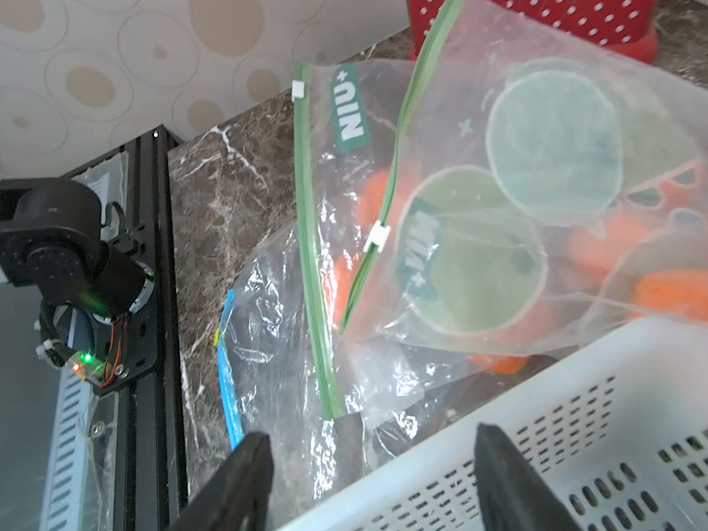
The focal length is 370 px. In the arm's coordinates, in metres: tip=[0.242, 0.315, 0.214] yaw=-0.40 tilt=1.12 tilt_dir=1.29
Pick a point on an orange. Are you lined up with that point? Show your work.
Orange: at (704, 296)
Spot straight below the gripper: (423, 485)
Gap right in the image ≈ 0.175 m
Gap up in the image ≈ 0.094 m
Image right, in the arm's axes = (cos(yaw), sin(yaw)) = (cos(-0.40), sin(-0.40)) = (0.921, -0.389)
Image up, in the arm's axes = (-sin(yaw), cos(yaw)) = (0.389, 0.921)
Move = gap right × image right + gap up × image up = 0.175 × (0.921, -0.389) + 0.094 × (0.389, 0.921) = (0.198, 0.018) m
Goal = tip + move = (0.242, 0.315) + (0.198, 0.018) = (0.440, 0.333) m
Distance to move = √(0.198² + 0.018²) = 0.199 m
Lined up (within 0.02 m)? 0.199 ≥ 0.02, so no
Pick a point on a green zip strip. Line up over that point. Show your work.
Green zip strip: at (303, 143)
Spot straight below the gripper: (423, 485)
Gap right in the image ≈ -0.073 m
Gap up in the image ≈ 0.209 m
Image right, in the arm's axes = (cos(yaw), sin(yaw)) = (cos(-0.40), sin(-0.40)) = (0.921, -0.389)
Image up, in the arm's axes = (-sin(yaw), cos(yaw)) = (0.389, 0.921)
Move = gap right × image right + gap up × image up = -0.073 × (0.921, -0.389) + 0.209 × (0.389, 0.921) = (0.014, 0.221) m
Goal = tip + move = (0.242, 0.315) + (0.014, 0.221) = (0.256, 0.536) m
Distance to move = √(0.014² + 0.221²) = 0.221 m
Already lined up (within 0.02 m)? 0.221 ≥ 0.02, so no
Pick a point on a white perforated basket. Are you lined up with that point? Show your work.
White perforated basket: at (693, 460)
Spot straight below the gripper: (423, 485)
Gap right in the image ≈ 0.144 m
Gap up in the image ≈ 0.014 m
Image right, in the arm's axes = (cos(yaw), sin(yaw)) = (cos(-0.40), sin(-0.40)) = (0.921, -0.389)
Image up, in the arm's axes = (-sin(yaw), cos(yaw)) = (0.389, 0.921)
Move = gap right × image right + gap up × image up = 0.144 × (0.921, -0.389) + 0.014 × (0.389, 0.921) = (0.138, -0.043) m
Goal = tip + move = (0.242, 0.315) + (0.138, -0.043) = (0.380, 0.272) m
Distance to move = √(0.138² + (-0.043)²) = 0.145 m
Lined up (within 0.02 m)? 0.145 ≥ 0.02, so no
